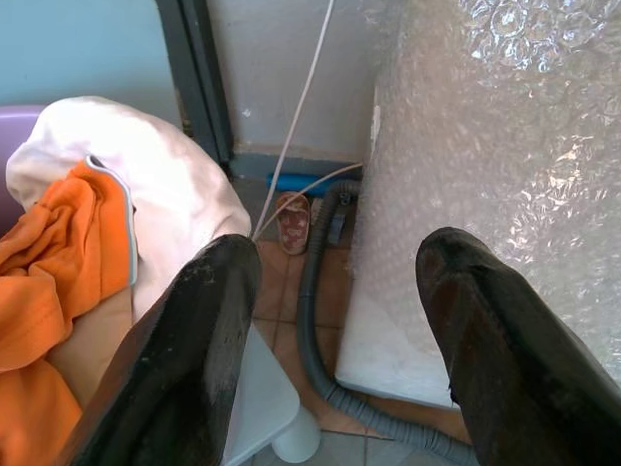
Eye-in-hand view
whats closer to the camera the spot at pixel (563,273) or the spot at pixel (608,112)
The closer one is the spot at pixel (608,112).
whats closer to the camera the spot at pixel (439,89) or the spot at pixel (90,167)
The closer one is the spot at pixel (439,89).
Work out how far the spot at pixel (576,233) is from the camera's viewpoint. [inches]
Looks like 7.7 in.
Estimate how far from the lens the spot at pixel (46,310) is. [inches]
Roughly 8.6 in from the viewpoint.
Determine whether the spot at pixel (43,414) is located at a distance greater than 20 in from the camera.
no
